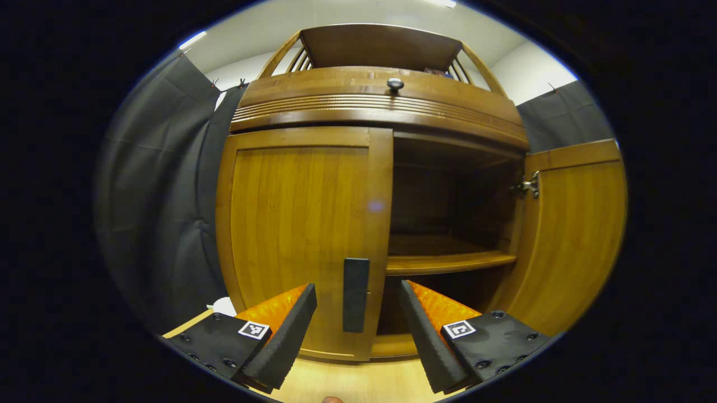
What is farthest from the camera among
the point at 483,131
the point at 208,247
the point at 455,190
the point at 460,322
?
the point at 208,247

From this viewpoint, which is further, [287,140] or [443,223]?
[443,223]

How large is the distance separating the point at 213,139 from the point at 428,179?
3.812 ft

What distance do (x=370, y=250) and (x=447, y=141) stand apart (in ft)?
0.722

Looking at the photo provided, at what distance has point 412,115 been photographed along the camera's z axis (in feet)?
0.746

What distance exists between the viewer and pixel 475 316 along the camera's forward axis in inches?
2.74

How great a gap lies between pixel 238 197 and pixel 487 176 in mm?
532

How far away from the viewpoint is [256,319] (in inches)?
2.93

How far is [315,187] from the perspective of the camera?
0.785ft

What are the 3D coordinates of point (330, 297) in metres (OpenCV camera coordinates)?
(-0.044, 0.167, 0.245)

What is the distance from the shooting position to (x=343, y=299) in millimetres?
208

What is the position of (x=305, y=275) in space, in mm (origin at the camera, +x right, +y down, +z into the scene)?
(-80, 124, 244)

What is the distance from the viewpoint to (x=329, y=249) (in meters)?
0.243

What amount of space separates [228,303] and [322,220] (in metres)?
0.539

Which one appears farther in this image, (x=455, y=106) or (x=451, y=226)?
(x=451, y=226)

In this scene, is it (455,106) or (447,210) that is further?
(447,210)

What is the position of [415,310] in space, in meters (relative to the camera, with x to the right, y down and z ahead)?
(0.039, 0.082, 0.097)

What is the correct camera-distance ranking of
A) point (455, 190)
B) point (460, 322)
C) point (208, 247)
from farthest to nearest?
point (208, 247)
point (455, 190)
point (460, 322)

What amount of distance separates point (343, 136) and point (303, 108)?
90 millimetres

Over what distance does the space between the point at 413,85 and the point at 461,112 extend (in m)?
0.095

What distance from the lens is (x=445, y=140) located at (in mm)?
237

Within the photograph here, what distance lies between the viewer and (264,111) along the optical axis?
0.236m

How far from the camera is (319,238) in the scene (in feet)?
0.795
